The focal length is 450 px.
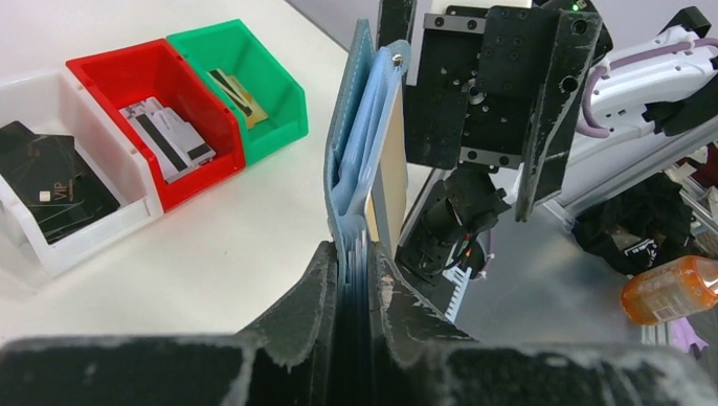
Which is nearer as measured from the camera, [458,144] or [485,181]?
[458,144]

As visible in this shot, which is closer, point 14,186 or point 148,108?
point 14,186

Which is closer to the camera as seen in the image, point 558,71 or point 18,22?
point 558,71

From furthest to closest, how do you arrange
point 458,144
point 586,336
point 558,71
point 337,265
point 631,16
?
point 586,336 → point 631,16 → point 458,144 → point 558,71 → point 337,265

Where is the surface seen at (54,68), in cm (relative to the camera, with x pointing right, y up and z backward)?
(-31.2, 13.8, -45.7)

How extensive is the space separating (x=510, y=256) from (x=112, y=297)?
0.604 m

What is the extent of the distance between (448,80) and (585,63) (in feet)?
0.252

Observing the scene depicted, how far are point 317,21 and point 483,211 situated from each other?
551 millimetres

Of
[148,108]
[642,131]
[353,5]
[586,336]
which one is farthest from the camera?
[353,5]

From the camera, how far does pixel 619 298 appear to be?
2.887ft

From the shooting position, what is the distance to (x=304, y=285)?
103 mm

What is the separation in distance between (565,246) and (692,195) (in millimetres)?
691

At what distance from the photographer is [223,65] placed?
644 mm

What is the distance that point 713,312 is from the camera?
293.7cm

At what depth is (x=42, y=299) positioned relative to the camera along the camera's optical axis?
41.7cm

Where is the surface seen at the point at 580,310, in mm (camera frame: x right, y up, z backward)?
(392, -190, -801)

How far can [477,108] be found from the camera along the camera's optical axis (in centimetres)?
27.5

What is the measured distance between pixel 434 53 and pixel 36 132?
443 millimetres

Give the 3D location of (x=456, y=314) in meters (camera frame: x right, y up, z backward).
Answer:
(0.141, -0.160, -0.654)

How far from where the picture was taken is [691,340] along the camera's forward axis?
8.277 ft

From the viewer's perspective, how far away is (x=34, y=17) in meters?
0.556

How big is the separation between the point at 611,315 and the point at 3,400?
968 millimetres

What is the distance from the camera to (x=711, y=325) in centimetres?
281.5
